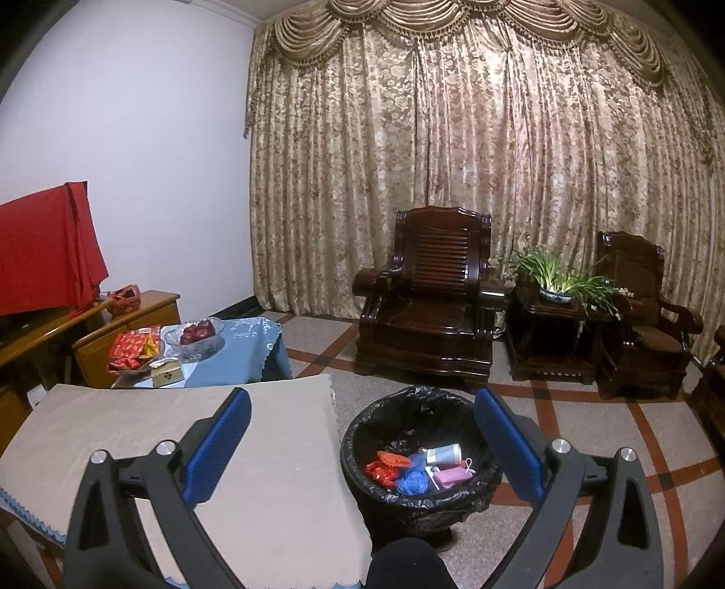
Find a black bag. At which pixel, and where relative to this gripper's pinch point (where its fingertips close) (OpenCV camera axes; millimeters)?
(362, 435), offset (-2, 250, 457)

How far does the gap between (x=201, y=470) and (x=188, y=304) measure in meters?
2.463

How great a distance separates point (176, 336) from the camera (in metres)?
0.911

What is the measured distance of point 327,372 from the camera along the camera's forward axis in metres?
1.745

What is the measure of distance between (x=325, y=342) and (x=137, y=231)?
1727mm

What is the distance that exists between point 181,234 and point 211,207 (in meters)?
0.431

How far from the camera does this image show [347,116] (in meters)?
2.018

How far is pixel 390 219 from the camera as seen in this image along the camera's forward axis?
2.153m

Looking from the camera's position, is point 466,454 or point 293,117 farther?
point 293,117

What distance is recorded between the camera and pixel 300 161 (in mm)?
2277

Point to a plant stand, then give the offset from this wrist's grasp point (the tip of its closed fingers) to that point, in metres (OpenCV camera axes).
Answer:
[557,326], offset (1.305, 0.083, 1.418)

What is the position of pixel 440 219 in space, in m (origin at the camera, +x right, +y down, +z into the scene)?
(0.560, -0.646, 1.894)

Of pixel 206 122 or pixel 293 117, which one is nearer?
pixel 206 122

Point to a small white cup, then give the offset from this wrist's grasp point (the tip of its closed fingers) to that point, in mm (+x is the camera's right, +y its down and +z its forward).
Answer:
(443, 453), offset (180, 287, 418)

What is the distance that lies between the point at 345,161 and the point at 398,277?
1140 mm

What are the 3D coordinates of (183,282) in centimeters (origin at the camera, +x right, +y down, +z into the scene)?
(-151.1, -22.1, 198.9)

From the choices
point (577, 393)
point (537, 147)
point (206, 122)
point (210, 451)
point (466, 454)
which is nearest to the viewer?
point (210, 451)

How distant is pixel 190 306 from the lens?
6.845 ft

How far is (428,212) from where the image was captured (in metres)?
1.918

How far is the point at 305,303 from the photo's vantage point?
2701 millimetres
